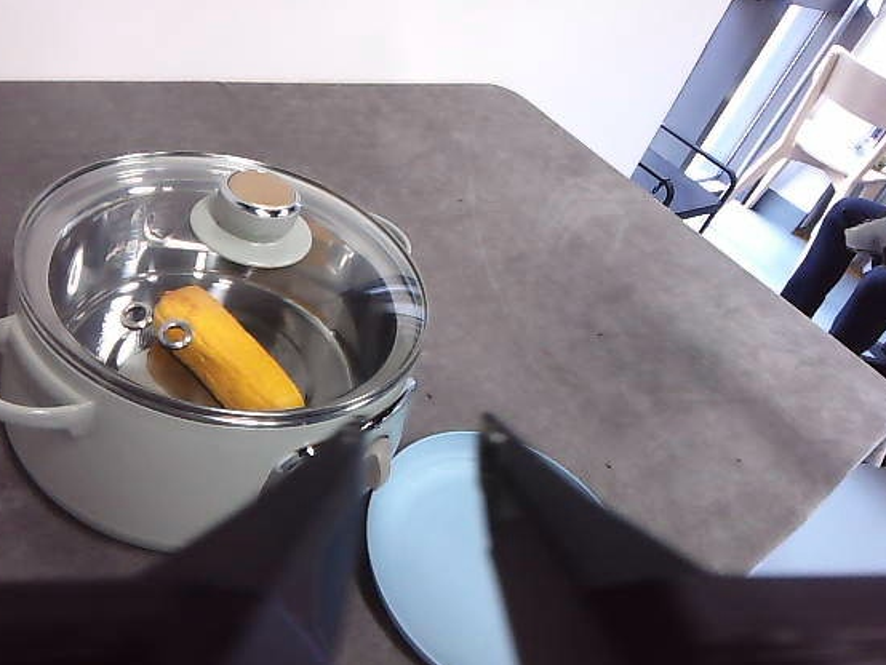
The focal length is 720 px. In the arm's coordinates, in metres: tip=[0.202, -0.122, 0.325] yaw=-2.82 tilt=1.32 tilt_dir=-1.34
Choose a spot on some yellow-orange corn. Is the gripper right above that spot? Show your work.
Yellow-orange corn: pixel (227, 350)
Going straight down, the gripper lands: below the image
Offset right in the image ≈ -0.053 m
Offset up in the image ≈ 0.250 m
Image right, in the arm's axes = (cos(yaw), sin(yaw)) = (cos(-2.82), sin(-2.82)) = (-0.949, -0.316)
Image up, in the arm's axes = (-sin(yaw), cos(yaw)) = (0.316, -0.949)
Move = offset right · image right + offset up · image up = -0.053 · (-0.949, -0.316) + 0.250 · (0.316, -0.949) = (0.129, -0.221) m
New position = tip + move = (0.202, -0.122) + (0.129, -0.221) = (0.331, -0.343) m
Distance to move = √(0.129² + (-0.221)²) = 0.256 m
Lined up (within 0.02 m)? 0.256 ≥ 0.02, so no
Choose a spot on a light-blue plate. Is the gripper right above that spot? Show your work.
Light-blue plate: pixel (435, 549)
Going straight down, the gripper lands: below the image
Offset right in the image ≈ 0.110 m
Offset up in the image ≈ 0.200 m
Image right, in the arm's axes = (cos(yaw), sin(yaw)) = (cos(-2.82), sin(-2.82)) = (-0.949, -0.316)
Image up, in the arm's axes = (-sin(yaw), cos(yaw)) = (0.316, -0.949)
Move = offset right · image right + offset up · image up = 0.110 · (-0.949, -0.316) + 0.200 · (0.316, -0.949) = (-0.041, -0.225) m
New position = tip + move = (0.202, -0.122) + (-0.041, -0.225) = (0.161, -0.347) m
Distance to move = √((-0.041)² + (-0.225)²) = 0.229 m
Lined up (within 0.02 m)? 0.229 ≥ 0.02, so no
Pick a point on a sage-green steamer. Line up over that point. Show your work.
Sage-green steamer: pixel (141, 453)
Going straight down, the gripper lands: below the image
Offset right in the image ≈ -0.077 m
Offset up in the image ≈ 0.155 m
Image right, in the arm's axes = (cos(yaw), sin(yaw)) = (cos(-2.82), sin(-2.82)) = (-0.949, -0.316)
Image up, in the arm's axes = (-sin(yaw), cos(yaw)) = (0.316, -0.949)
Move = offset right · image right + offset up · image up = -0.077 · (-0.949, -0.316) + 0.155 · (0.316, -0.949) = (0.122, -0.123) m
New position = tip + move = (0.202, -0.122) + (0.122, -0.123) = (0.324, -0.245) m
Distance to move = √(0.122² + (-0.123)²) = 0.173 m
Lined up already (within 0.02 m)? 0.173 ≥ 0.02, so no
